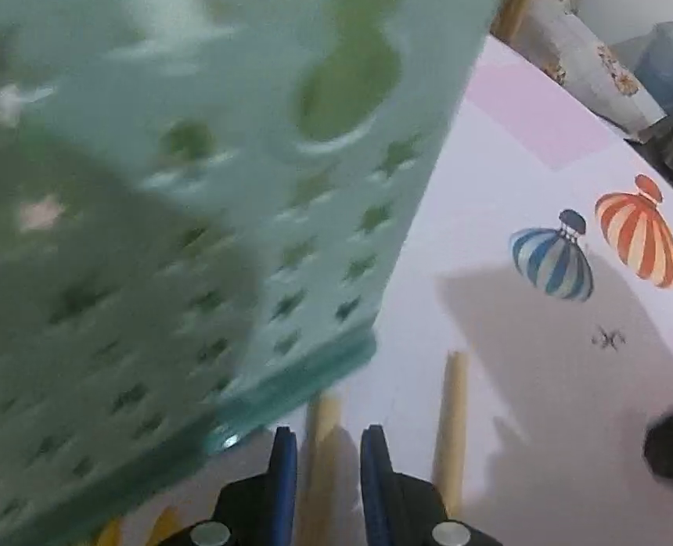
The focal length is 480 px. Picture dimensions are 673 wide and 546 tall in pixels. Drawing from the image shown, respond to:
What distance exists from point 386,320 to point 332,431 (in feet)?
0.160

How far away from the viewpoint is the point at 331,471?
0.468 feet

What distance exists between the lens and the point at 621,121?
1.264m

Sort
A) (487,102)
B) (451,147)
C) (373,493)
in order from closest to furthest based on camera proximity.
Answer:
1. (373,493)
2. (451,147)
3. (487,102)

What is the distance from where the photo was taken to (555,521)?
0.142 metres

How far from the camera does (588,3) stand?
138.9 cm

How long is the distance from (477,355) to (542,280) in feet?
0.187

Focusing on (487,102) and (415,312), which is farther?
(487,102)

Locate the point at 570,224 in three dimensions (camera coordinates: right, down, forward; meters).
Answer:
(0.122, -0.028, 0.234)

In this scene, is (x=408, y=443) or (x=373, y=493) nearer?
(x=373, y=493)

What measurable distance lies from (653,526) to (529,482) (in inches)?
2.58

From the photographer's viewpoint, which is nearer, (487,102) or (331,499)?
(331,499)

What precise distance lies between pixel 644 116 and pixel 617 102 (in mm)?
100

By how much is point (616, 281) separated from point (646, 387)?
0.058 m

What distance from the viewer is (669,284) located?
0.225 metres

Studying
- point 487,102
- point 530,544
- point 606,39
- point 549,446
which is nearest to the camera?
point 530,544

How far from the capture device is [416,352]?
17.4 centimetres

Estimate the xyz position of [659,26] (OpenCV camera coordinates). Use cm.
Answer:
(108.8, -87.6, 121.8)

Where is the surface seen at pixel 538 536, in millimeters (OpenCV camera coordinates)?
(71, 88, 138)

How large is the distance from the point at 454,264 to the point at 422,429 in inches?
2.98

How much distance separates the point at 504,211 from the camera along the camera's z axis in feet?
0.751

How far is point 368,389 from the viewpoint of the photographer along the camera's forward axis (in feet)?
0.532

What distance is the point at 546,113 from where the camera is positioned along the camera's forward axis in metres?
0.301
